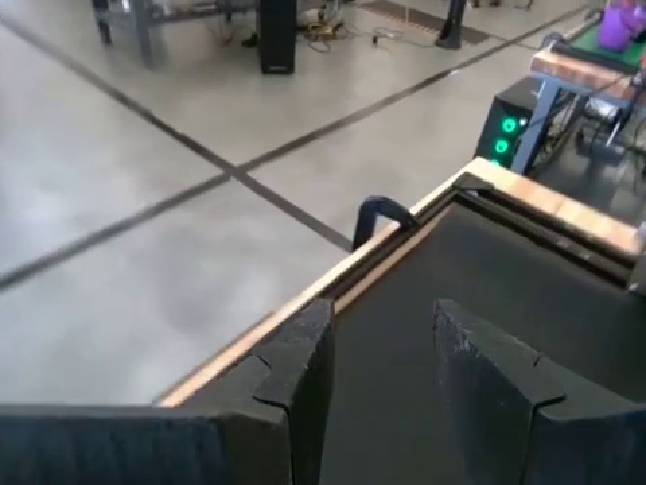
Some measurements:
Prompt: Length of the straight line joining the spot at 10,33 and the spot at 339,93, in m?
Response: 2.54 metres

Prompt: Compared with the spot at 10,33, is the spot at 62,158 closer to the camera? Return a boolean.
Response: true

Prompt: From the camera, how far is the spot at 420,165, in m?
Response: 2.51 metres

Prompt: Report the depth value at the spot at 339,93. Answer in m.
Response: 3.15 metres

